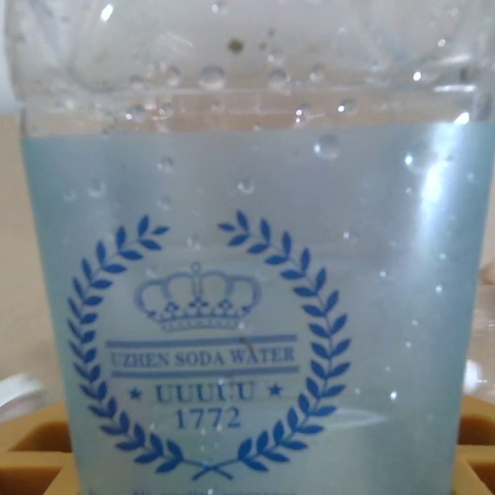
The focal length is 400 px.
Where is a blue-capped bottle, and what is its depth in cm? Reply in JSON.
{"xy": [258, 174], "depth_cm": 5.2}
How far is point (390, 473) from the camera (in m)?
0.05
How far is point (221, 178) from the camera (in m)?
0.05
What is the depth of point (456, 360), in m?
0.06
